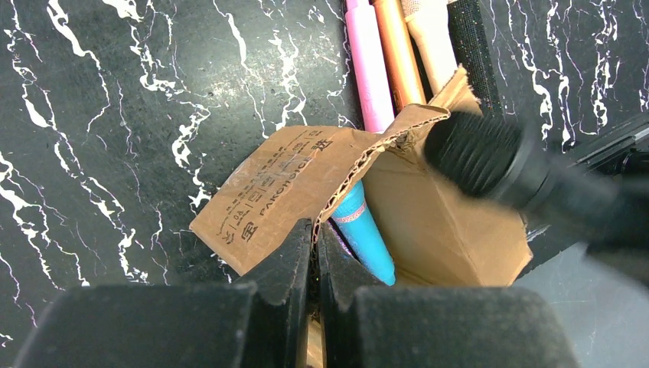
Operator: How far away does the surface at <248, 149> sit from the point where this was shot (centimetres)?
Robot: Roughly 35.6 cm from the viewpoint.
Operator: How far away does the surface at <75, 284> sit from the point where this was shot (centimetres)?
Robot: Roughly 32.4 cm from the viewpoint.
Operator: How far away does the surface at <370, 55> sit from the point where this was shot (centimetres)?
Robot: Roughly 35.3 cm from the viewpoint.
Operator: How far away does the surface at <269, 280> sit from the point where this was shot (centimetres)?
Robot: Roughly 8.0 cm from the viewpoint.
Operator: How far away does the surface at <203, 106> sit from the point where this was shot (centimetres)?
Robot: Roughly 33.7 cm from the viewpoint.
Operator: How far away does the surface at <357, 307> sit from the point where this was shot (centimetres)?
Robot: Roughly 3.7 cm from the viewpoint.
